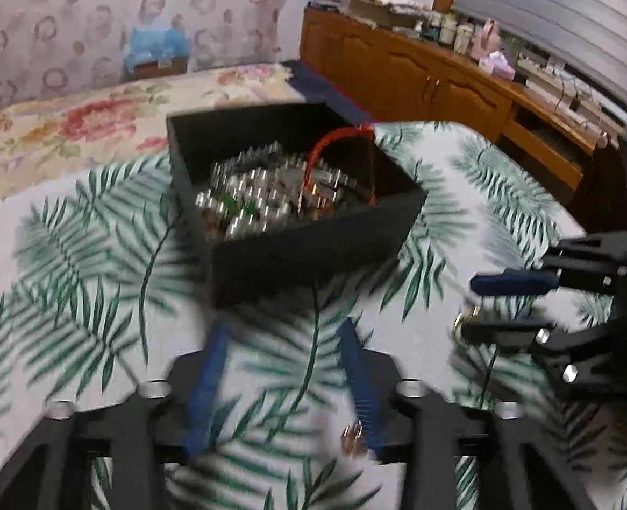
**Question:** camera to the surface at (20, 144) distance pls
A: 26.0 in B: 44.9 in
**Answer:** A: 26.0 in

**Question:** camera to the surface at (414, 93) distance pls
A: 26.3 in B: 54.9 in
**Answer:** B: 54.9 in

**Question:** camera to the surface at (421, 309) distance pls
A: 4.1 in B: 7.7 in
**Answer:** B: 7.7 in

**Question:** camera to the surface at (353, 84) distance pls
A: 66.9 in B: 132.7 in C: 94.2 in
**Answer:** A: 66.9 in

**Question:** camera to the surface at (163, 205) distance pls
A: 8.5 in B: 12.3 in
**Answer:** A: 8.5 in

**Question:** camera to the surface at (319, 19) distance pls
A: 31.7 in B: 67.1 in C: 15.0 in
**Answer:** B: 67.1 in

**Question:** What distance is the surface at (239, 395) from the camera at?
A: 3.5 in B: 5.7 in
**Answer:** B: 5.7 in

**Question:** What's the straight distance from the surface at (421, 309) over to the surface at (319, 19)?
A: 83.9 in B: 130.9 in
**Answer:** A: 83.9 in

